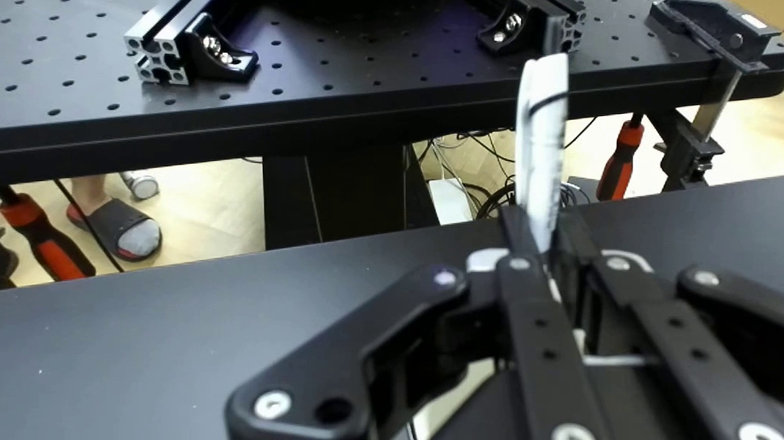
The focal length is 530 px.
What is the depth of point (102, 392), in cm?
25.2
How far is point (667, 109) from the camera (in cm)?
39.4
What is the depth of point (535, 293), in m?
0.113
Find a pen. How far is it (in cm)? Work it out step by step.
Location: (542, 144)
Edges: (515, 150), (563, 153)
Span in pixels = sqrt((563 - 515)**2 + (153 - 150)**2) = 48 px
Physical span ~ 1.5 cm
Depth = focal length * physical span / span in pixels = 530 * 1.5 / 48 = 16.6 cm
